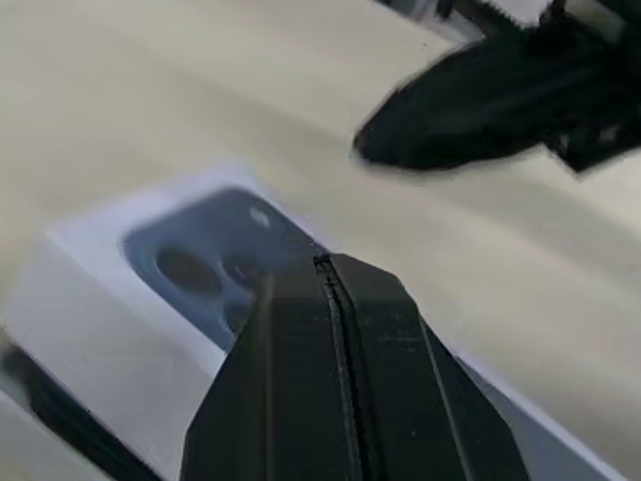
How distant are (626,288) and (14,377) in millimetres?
318

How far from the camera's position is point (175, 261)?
6.14 inches

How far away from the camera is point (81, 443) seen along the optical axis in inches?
5.73

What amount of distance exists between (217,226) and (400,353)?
0.114 m

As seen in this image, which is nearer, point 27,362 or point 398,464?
point 398,464

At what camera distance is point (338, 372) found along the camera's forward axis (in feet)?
0.222

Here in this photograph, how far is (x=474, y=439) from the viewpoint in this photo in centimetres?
6.6

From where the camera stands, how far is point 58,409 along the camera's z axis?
14.7 cm

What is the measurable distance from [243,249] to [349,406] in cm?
11.4

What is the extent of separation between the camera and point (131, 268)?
0.147m

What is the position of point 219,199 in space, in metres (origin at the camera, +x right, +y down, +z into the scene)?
(-0.028, -0.011, 0.189)

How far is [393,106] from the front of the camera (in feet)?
0.607

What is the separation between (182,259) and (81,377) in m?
0.034

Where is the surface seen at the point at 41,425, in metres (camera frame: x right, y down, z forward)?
(-0.061, 0.041, 0.148)

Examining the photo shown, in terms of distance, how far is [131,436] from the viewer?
5.51 inches

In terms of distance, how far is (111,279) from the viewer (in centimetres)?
14.0

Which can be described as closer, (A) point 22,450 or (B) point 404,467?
(B) point 404,467

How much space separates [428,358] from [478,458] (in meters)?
0.011

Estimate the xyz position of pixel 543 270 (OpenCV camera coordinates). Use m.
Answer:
(0.107, 0.014, 0.345)
